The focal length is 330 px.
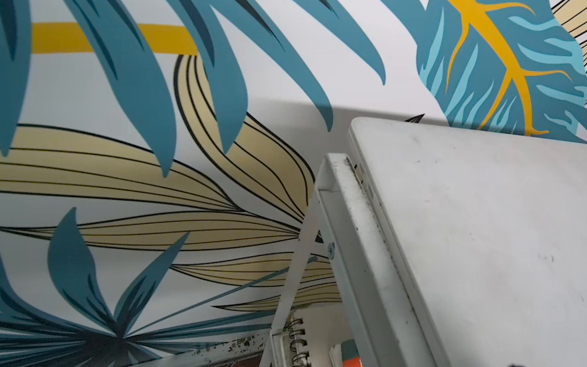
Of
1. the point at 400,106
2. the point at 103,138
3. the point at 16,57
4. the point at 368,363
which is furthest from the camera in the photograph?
the point at 400,106

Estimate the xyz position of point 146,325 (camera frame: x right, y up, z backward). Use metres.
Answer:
(-0.156, -0.147, -0.403)

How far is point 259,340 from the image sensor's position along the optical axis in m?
0.490

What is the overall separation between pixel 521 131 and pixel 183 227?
1.251ft

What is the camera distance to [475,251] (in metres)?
0.133

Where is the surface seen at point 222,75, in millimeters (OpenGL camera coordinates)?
(-44, 67, -237)

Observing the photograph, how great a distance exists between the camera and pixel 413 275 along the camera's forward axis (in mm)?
119

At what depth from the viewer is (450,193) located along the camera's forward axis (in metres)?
0.156

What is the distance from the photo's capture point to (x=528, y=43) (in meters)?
0.278

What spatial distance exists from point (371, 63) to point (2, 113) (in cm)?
22.9

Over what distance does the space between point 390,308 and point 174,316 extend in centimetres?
34.7

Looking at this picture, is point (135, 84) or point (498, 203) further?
point (135, 84)

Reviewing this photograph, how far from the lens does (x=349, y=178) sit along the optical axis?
0.532ft

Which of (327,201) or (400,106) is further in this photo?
(400,106)

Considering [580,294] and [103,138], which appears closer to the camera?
[580,294]

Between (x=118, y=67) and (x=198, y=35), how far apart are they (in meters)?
0.048

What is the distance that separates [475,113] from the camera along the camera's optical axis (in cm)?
32.0

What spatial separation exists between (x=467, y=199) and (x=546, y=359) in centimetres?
7.5

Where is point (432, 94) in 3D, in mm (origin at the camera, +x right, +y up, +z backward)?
(128, 77, -289)

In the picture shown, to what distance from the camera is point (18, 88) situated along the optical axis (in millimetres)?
217

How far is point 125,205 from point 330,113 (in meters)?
0.172

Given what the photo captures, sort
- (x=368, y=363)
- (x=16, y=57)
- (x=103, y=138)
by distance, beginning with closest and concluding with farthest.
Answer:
(x=368, y=363) < (x=16, y=57) < (x=103, y=138)

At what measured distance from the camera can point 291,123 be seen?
0.274 metres
